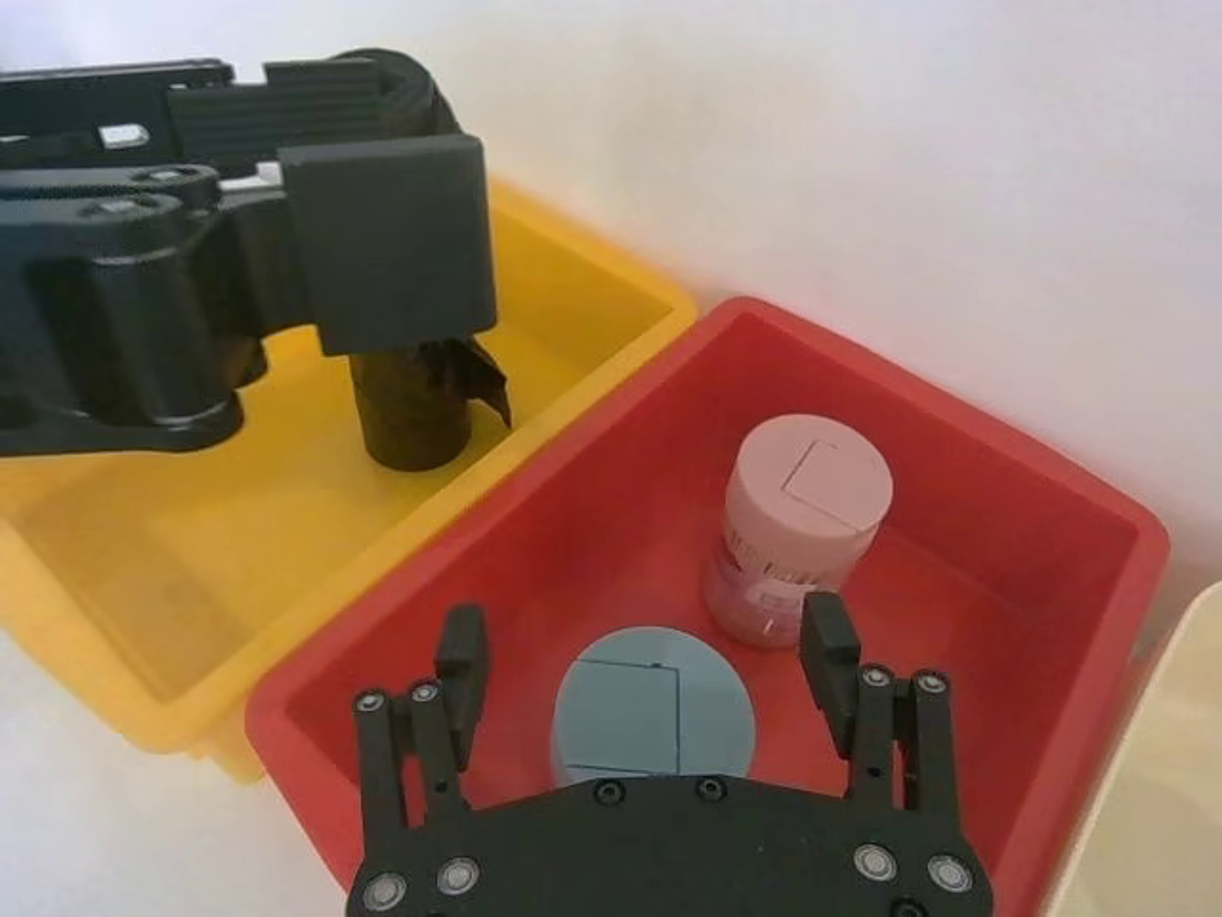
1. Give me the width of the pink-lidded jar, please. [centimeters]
4.6 centimeters
